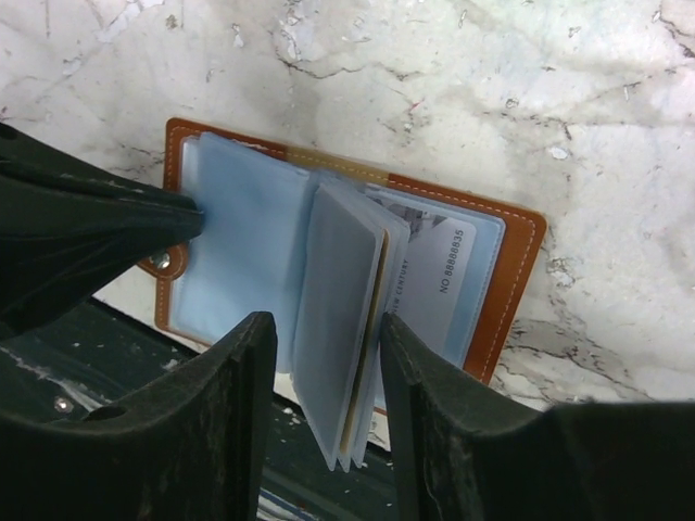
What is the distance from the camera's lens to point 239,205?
0.638ft

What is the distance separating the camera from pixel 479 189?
0.562 ft

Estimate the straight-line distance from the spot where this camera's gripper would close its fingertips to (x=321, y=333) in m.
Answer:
0.03

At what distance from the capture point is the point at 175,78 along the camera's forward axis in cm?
19.5

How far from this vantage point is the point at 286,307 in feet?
0.66

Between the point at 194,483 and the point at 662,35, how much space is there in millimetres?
170

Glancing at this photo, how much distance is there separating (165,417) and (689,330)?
6.88 inches

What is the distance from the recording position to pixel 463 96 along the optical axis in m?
0.16

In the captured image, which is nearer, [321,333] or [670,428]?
[670,428]

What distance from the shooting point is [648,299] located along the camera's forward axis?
16.5cm

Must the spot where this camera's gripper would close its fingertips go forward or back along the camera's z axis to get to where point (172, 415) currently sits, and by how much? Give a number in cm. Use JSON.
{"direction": "back", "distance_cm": 8.0}

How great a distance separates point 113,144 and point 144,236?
0.06m

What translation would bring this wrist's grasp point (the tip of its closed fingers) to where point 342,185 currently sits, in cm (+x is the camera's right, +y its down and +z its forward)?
(0.5, -4.9, 3.2)

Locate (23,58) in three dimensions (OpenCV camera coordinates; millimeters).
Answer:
(-151, -94, 216)

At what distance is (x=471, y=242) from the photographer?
0.585ft

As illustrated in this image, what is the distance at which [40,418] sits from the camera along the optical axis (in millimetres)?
296

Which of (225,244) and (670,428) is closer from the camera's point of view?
(670,428)

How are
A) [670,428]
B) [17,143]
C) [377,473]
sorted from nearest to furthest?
1. [670,428]
2. [17,143]
3. [377,473]

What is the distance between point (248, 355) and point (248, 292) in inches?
4.14

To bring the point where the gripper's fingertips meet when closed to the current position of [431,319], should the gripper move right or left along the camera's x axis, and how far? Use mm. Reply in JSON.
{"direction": "right", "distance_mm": 41}

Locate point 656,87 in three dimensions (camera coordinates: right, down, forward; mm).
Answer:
(95, -53, 145)

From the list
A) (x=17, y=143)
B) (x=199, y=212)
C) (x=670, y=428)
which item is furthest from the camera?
(x=199, y=212)

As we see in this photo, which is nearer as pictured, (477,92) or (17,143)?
(17,143)

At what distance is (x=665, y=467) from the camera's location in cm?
3.1

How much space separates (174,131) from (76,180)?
0.06 meters

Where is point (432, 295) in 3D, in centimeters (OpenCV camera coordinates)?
(3.4, 1.4, 19.0)

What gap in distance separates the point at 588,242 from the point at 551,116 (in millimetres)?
46
